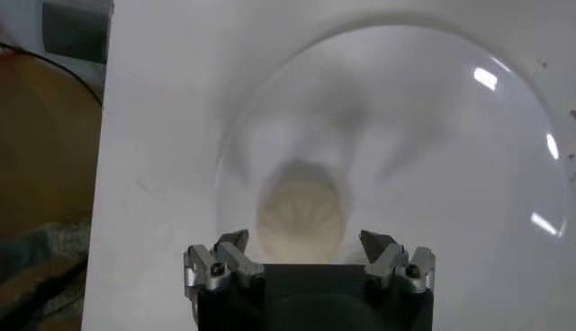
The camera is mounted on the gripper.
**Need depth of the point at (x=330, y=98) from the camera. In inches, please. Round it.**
10

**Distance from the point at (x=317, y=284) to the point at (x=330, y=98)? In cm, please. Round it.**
17

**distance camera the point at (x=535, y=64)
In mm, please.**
271

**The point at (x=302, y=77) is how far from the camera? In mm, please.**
257

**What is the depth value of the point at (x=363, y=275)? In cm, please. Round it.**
16

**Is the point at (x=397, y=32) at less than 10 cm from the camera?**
no

